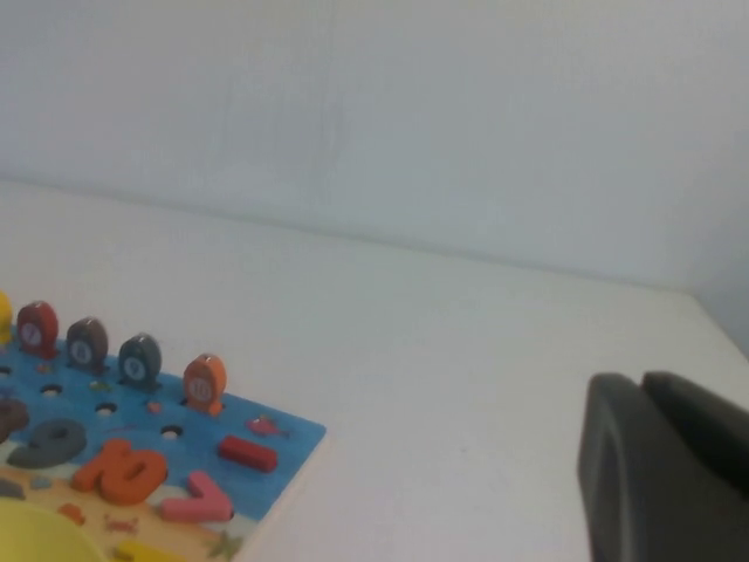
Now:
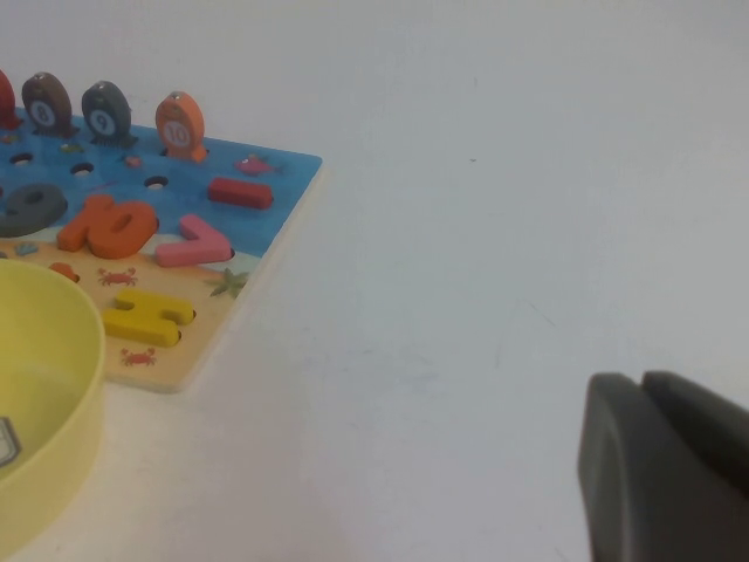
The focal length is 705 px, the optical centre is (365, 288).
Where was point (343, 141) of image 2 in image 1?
[347, 412]
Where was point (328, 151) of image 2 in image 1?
[333, 420]
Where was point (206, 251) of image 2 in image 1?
[208, 510]
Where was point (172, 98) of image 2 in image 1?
[203, 359]
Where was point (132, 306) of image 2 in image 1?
[130, 557]
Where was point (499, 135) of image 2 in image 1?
[488, 428]
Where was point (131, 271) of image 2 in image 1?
[135, 520]
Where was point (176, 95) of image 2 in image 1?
[207, 356]
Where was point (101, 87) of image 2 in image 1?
[141, 339]
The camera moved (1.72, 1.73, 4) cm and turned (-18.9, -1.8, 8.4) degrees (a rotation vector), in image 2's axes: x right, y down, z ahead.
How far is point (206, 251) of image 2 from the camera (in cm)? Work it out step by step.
Same point in image 1: (208, 510)
Lens distortion: small
Corrected for the turn = (208, 510) rotated by (18.9, 1.8, -8.4) degrees = (254, 288)
Shift in x = 254 - 206 = 48 px
Pixels from centre = 254 - 365 = -111 px
Depth = (focal length * move right - pixels from centre * move ahead) / shift = (705 * 1.72 - (-111) * 4) / 48 = (1212.6 - (-444)) / 48 = 1656.6 / 48 = 34.5 cm
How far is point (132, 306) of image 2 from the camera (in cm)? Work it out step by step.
Same point in image 1: (130, 557)
Lens distortion: small
Corrected for the turn = (130, 557) rotated by (18.9, 1.8, -8.4) degrees = (192, 339)
Shift in x = 192 - 132 = 60 px
Pixels from centre = 192 - 365 = -173 px
Depth = (focal length * move right - pixels from centre * move ahead) / shift = (705 * 1.72 - (-173) * 4) / 60 = (1212.6 - (-692)) / 60 = 1904.6 / 60 = 31.7 cm
